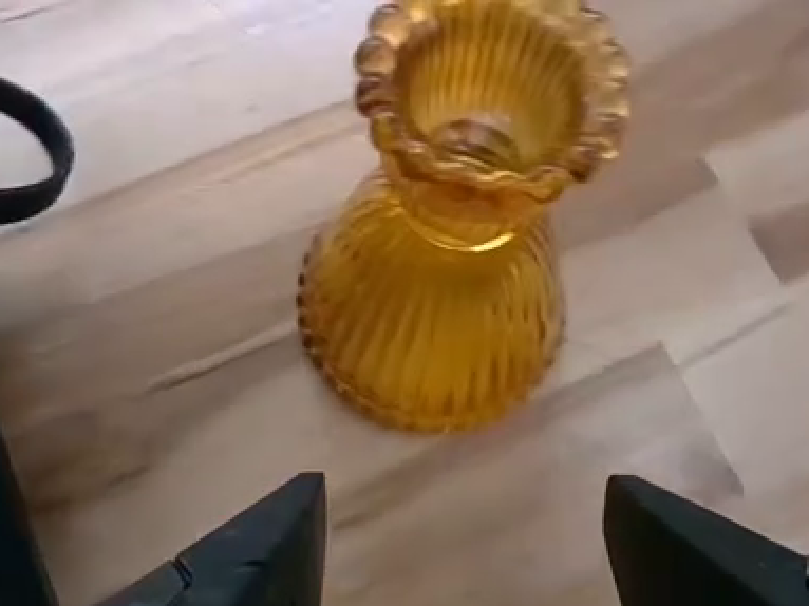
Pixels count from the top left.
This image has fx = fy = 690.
Are my fingertips within 3.5 in of the amber ribbed holder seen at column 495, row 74?

Yep.

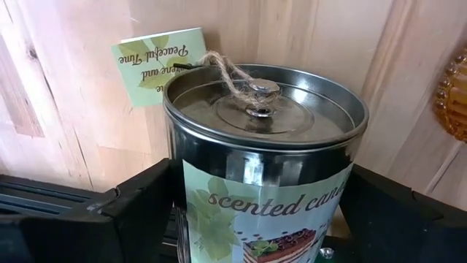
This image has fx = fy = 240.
Are my fingertips within 4 in of the silver metal can?

Yep.

